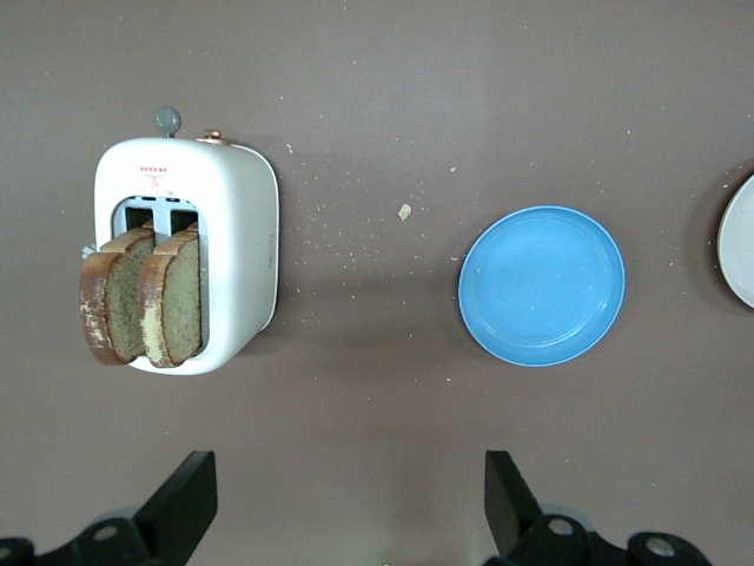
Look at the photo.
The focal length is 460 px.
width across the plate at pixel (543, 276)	197 mm.
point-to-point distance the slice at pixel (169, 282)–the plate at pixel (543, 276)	421 mm.
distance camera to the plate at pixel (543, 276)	562 mm.
